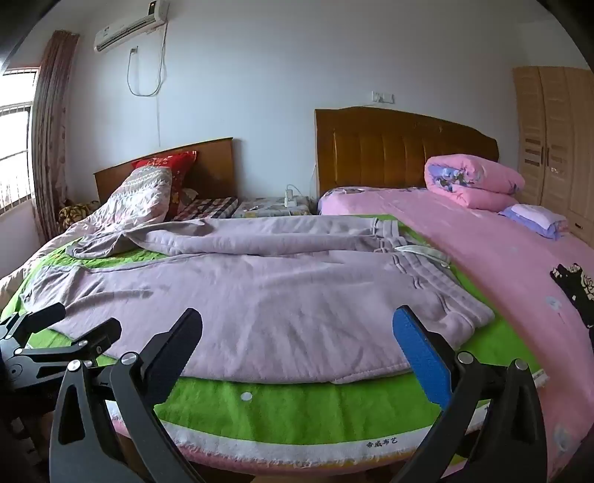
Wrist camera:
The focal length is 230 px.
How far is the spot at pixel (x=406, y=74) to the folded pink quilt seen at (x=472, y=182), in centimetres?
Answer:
106.7 cm
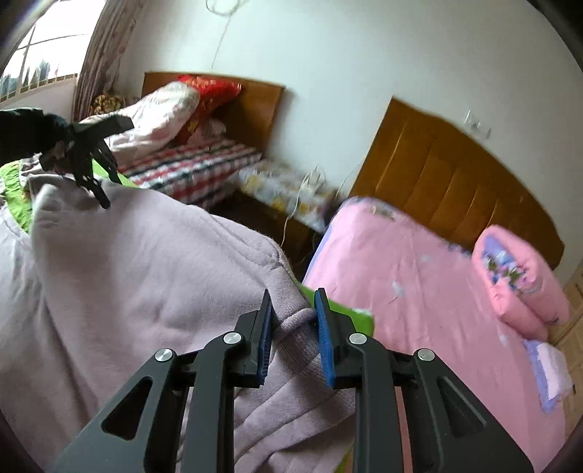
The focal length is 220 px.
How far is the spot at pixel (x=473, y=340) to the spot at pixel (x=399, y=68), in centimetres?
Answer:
133.6 cm
